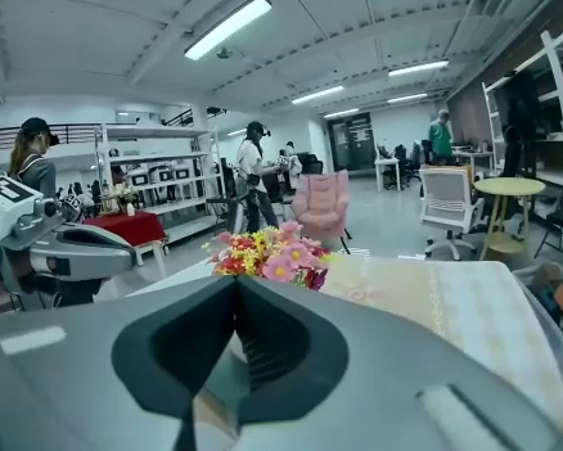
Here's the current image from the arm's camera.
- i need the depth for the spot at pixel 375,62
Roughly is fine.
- ~3.0 meters
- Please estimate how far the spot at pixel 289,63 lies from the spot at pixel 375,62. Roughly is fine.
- ~1.9 meters
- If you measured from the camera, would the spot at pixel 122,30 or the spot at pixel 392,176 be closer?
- The spot at pixel 122,30
